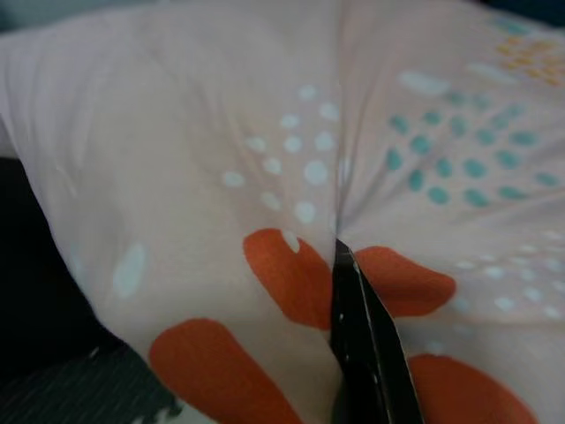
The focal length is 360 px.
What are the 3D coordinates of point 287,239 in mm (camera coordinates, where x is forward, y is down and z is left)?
(87, 7, 0)

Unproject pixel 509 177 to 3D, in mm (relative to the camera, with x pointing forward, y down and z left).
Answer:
(113, -11, -70)

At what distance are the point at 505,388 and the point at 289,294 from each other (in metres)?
0.060

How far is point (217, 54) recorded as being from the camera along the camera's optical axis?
0.383ft

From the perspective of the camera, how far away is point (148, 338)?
0.227ft

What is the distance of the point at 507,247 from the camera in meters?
0.103

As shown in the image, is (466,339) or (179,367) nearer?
(179,367)

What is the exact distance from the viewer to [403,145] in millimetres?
113

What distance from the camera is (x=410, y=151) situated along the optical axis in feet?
0.368

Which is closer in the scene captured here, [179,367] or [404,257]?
[179,367]

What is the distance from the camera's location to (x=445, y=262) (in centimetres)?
10.1

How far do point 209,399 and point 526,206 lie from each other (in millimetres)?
104

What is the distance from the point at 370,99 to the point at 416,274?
58mm

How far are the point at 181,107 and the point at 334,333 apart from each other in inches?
2.90

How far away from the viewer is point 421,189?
109 mm

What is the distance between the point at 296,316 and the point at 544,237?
8.2 cm

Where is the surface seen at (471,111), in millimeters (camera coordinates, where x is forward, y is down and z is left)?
(120, -33, -62)

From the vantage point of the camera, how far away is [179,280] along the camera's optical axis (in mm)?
73

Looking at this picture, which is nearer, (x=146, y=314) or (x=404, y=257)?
(x=146, y=314)

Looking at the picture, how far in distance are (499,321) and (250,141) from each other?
8.1cm

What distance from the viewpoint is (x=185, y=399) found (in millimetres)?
63
